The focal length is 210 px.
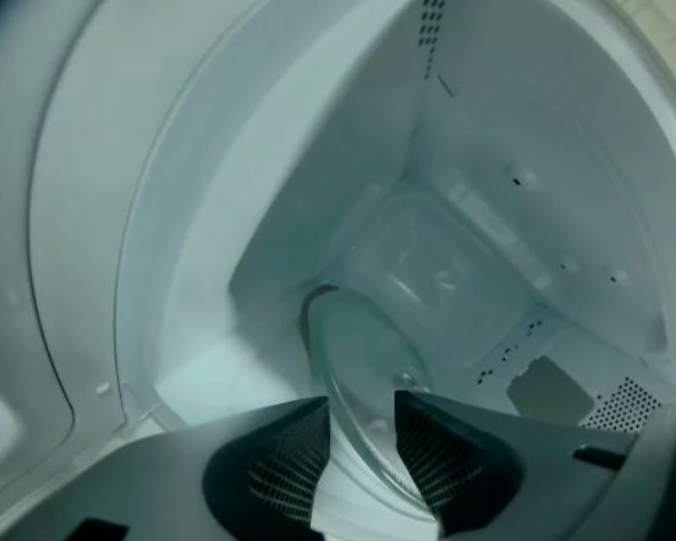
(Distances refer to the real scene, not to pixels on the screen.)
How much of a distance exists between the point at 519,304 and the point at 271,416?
0.320m

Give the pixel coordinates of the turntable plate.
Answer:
(360, 361)

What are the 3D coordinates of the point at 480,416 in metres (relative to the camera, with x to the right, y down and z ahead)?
(0.047, 0.048, 0.050)

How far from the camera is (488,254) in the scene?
0.754 feet

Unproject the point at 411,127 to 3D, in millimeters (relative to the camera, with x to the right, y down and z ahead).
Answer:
(50, -106, 135)

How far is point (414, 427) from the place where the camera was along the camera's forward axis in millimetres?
69

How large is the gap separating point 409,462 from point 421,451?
20 millimetres

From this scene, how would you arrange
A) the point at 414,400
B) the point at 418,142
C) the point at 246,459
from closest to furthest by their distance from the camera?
the point at 246,459, the point at 414,400, the point at 418,142

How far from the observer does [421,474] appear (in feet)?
0.200

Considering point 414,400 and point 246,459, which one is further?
point 414,400

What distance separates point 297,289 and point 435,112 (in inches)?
6.64

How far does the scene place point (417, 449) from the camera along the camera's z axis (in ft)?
0.217

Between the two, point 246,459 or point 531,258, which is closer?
point 246,459

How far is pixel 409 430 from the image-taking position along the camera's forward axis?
73mm

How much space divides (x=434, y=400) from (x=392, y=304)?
0.208 metres

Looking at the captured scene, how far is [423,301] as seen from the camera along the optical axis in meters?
0.267

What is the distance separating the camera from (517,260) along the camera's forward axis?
0.204 m

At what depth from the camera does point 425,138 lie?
146mm
